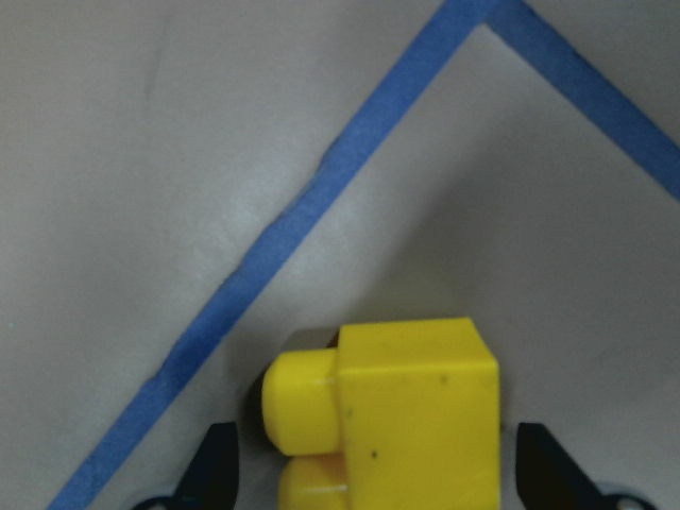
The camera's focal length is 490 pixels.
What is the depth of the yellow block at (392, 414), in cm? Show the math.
True span ≈ 5.7 cm
Opposite edges: (265, 414), (498, 414)
Apparent span = 498 - 265 = 233 px
Depth = focal length · true span / apparent span = 490 · 5.7 / 233 = 12.0 cm
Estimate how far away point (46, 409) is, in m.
0.153
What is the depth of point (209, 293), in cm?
14.3
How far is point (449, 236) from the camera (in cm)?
13.7
